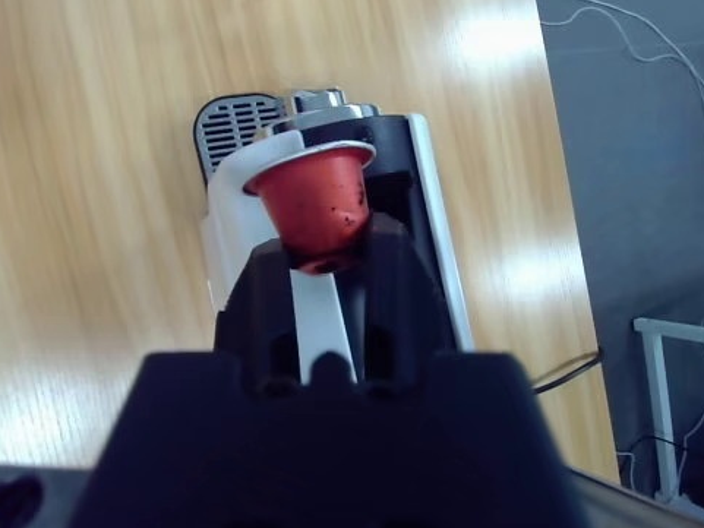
Looking through the camera, the red capsule at pixel (x=315, y=195) is about 11.2 cm away.
Looking through the camera, the spot at pixel (x=91, y=383) is about 32.0 cm away.
Looking through the camera, the spot at pixel (x=331, y=69) is about 38.9 cm away.
Looking through the camera, the spot at pixel (x=589, y=218) is about 158.9 cm away.
Looking through the camera, the spot at pixel (x=51, y=278) is about 30.7 cm away.
Looking through the camera, the spot at pixel (x=242, y=47) is about 35.7 cm away.
